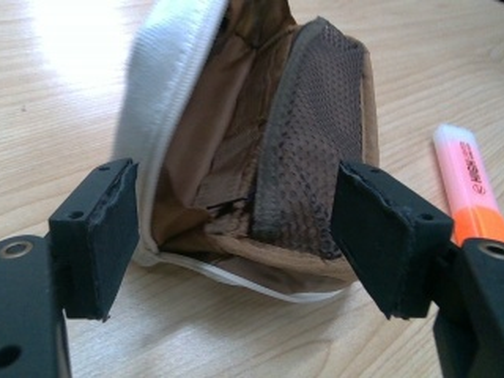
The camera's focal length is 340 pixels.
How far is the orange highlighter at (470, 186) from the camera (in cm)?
20.7
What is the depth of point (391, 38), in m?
0.356
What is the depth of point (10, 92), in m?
0.232
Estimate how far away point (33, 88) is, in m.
0.237
